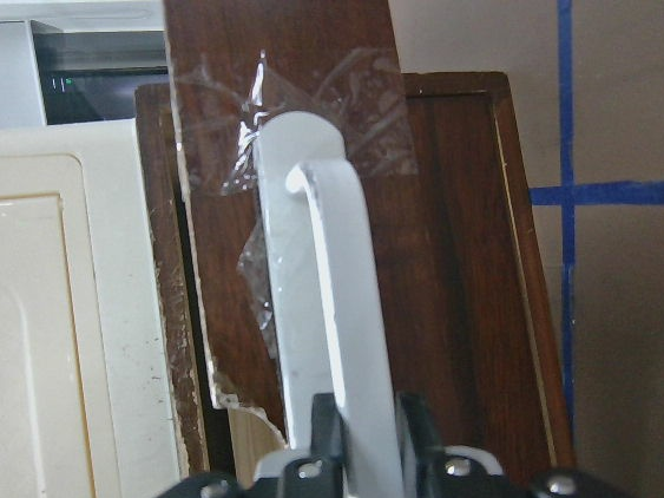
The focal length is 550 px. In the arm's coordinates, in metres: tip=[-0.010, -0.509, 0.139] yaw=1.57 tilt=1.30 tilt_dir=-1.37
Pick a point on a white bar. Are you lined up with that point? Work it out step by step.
White bar: at (339, 331)
Spot straight below the gripper: (370, 415)
Error right in the picture ≈ 0.009 m, after correcting for the viewing angle (in raw pixels, the point is left of the landing spot)
Error up in the picture ≈ 0.034 m
Picture right, in the arm's axes = (cos(yaw), sin(yaw)) = (cos(1.57), sin(1.57)) = (0.001, 1.000)
Picture up, in the arm's axes = (-sin(yaw), cos(yaw)) = (-1.000, 0.001)
Move = error right × picture right + error up × picture up = 0.009 × (0.001, 1.000) + 0.034 × (-1.000, 0.001) = (-0.034, 0.009) m
Goal = tip + move = (-0.010, -0.509) + (-0.034, 0.009) = (-0.044, -0.500) m
Length of the move = √((-0.034)² + 0.009²) = 0.035 m
Lined up (within 0.02 m)? 0.035 ≥ 0.02, so no
